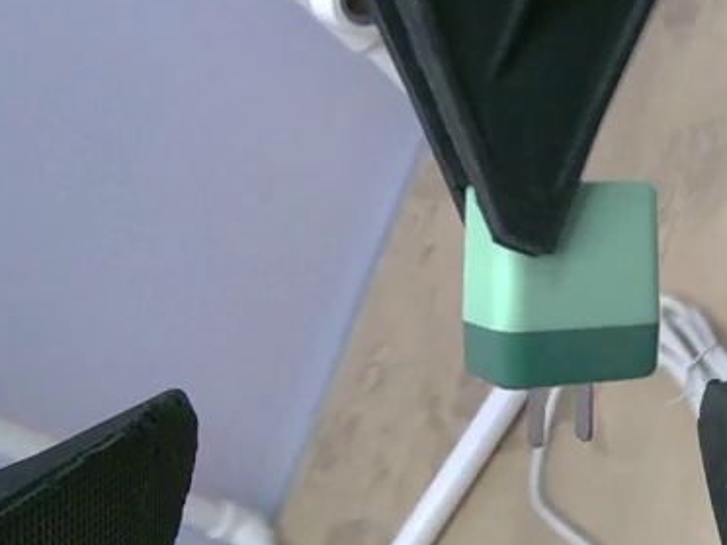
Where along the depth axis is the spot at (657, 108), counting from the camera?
Estimated at 0.683 m.
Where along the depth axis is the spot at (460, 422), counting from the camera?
Estimated at 0.680 m.
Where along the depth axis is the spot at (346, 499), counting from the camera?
Estimated at 0.739 m.
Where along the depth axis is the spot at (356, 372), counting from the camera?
Estimated at 0.819 m.
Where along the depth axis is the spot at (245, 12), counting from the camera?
Estimated at 0.847 m.
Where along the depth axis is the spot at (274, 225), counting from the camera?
Estimated at 0.854 m.
